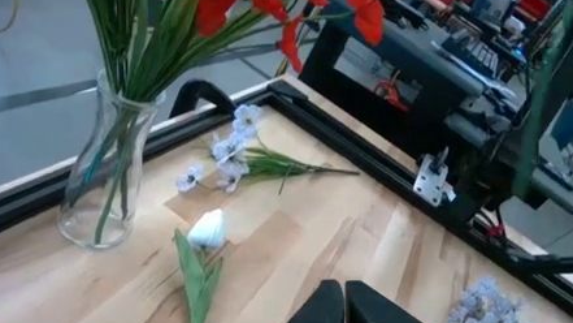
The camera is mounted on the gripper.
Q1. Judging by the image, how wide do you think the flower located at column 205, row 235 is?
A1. 1.2 in

